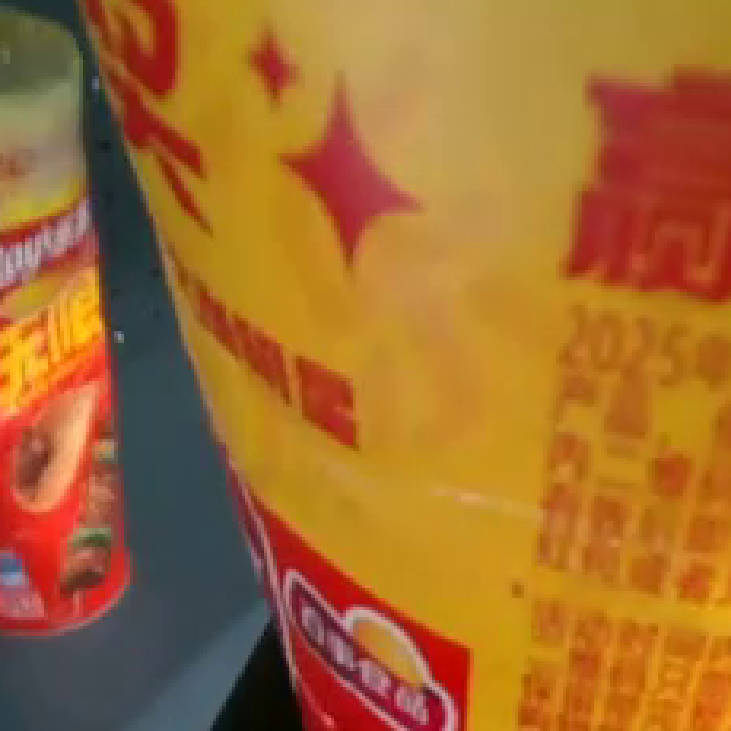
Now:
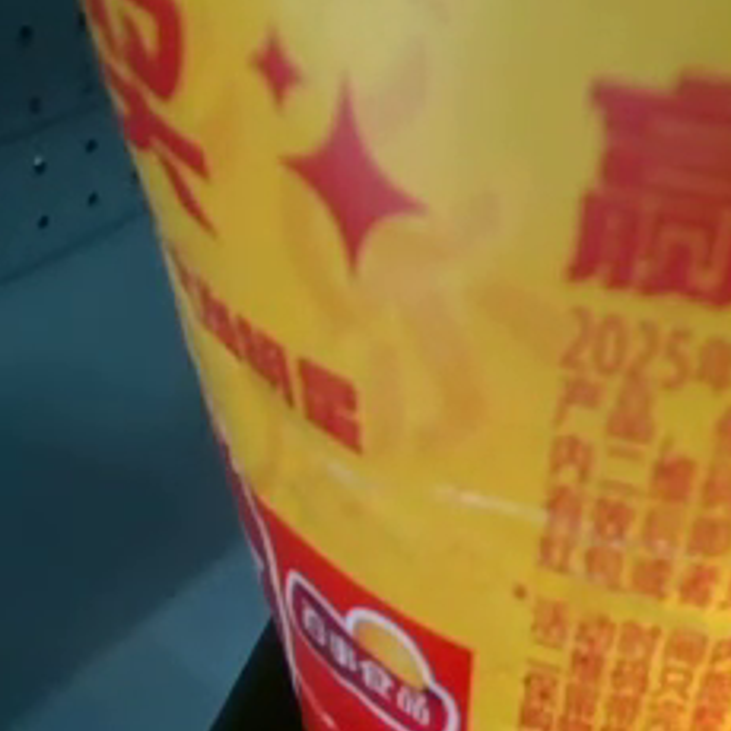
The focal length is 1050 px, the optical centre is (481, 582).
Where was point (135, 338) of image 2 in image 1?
hidden
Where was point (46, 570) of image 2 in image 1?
out of view
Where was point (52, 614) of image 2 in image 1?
out of view
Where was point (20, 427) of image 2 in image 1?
out of view
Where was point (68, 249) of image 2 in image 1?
out of view
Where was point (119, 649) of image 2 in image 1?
out of view
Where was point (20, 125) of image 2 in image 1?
out of view
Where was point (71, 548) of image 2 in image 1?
out of view
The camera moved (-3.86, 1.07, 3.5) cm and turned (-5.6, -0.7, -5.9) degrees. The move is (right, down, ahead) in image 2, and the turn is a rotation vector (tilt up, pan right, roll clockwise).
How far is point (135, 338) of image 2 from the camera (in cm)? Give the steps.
Match in image 1: hidden, so can't triangulate
Depth ≈ 41.1 cm
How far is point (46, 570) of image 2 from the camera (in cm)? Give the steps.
Match in image 1: out of view, so can't triangulate
Depth ≈ 33.2 cm
